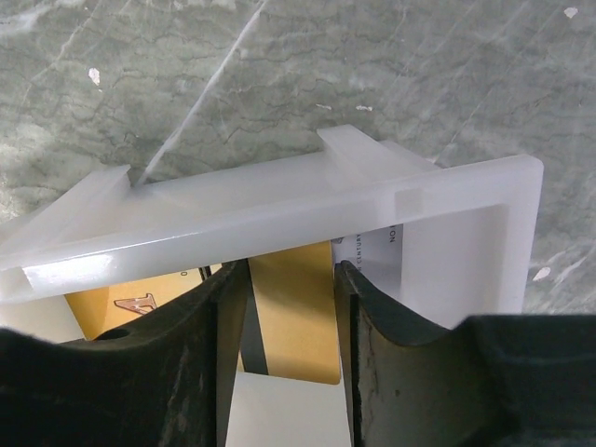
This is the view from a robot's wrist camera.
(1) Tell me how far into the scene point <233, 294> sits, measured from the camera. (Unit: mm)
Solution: 132 mm from the camera.
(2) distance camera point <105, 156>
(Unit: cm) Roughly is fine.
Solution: Depth: 14 cm.
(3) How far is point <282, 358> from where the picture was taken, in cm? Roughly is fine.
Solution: The depth is 17 cm.
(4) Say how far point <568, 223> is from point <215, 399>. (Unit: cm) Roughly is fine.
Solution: Best guess: 20 cm.
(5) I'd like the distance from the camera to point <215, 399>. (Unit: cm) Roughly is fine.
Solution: The depth is 11 cm.
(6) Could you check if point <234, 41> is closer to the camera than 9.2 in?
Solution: Yes.
